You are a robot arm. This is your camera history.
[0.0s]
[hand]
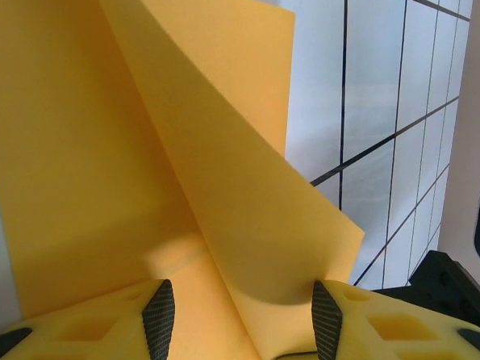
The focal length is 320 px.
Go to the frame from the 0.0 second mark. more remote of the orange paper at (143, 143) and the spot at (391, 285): The spot at (391, 285).
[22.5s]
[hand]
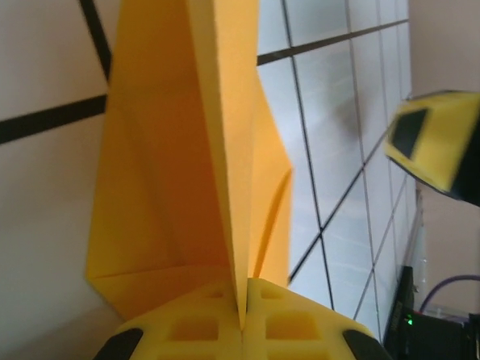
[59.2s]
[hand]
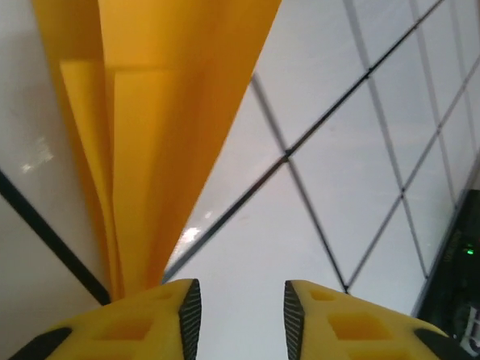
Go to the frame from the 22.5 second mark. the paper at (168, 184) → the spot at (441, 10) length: 57.0 cm.
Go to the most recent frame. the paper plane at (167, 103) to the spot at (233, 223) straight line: 5.7 cm.
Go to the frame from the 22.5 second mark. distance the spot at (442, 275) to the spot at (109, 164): 76.2 cm.
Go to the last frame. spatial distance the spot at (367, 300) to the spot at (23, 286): 20.4 cm.
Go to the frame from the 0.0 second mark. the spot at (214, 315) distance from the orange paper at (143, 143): 7.2 cm.
